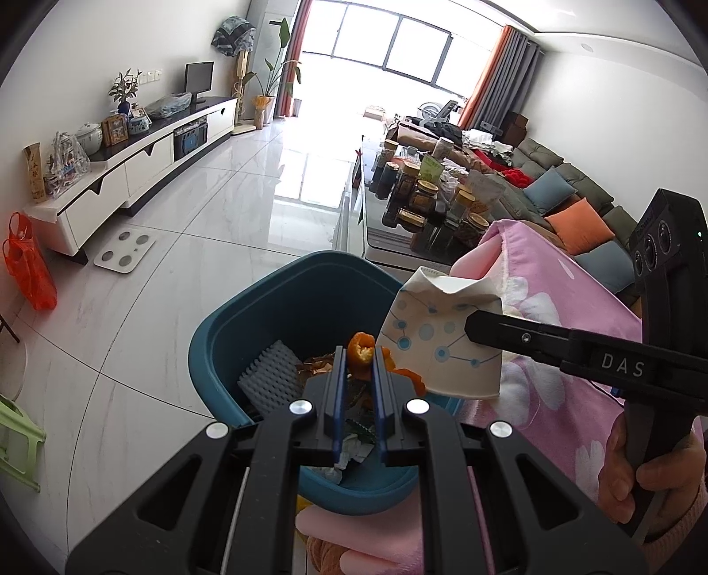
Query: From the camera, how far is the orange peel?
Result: In this image, the depth of the orange peel is roughly 125mm.
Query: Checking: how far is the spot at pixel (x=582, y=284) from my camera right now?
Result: The spot at pixel (x=582, y=284) is at a depth of 304mm.
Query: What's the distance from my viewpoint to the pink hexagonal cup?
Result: I don't see the pink hexagonal cup anywhere in the frame.
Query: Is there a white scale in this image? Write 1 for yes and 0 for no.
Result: 1
